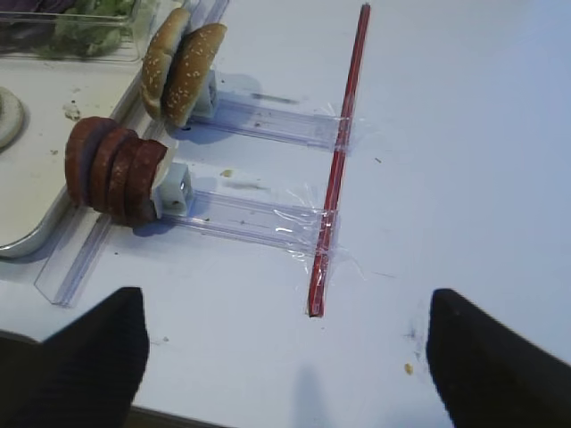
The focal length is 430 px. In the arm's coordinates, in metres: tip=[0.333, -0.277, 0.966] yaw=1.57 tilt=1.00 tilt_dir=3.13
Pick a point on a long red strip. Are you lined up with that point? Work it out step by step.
Long red strip: at (316, 308)
Spot straight below the gripper: (278, 425)
Offset right in the picture ≈ 0.025 m
Offset up in the picture ≈ 0.073 m
Picture right, in the arm's axes = (cos(yaw), sin(yaw)) = (cos(1.57), sin(1.57)) = (0.001, 1.000)
Picture up, in the arm's axes = (-sin(yaw), cos(yaw)) = (-1.000, 0.001)
Move = offset right * picture right + offset up * picture up = 0.025 * (0.001, 1.000) + 0.073 * (-1.000, 0.001) = (-0.073, 0.025) m
New position = tip + move = (0.333, -0.277) + (-0.073, 0.025) = (0.260, -0.252) m
Length of the move = sqrt((-0.073)^2 + 0.025^2) = 0.077 m
Lined up (within 0.02 m)? 0.077 >= 0.02, so no
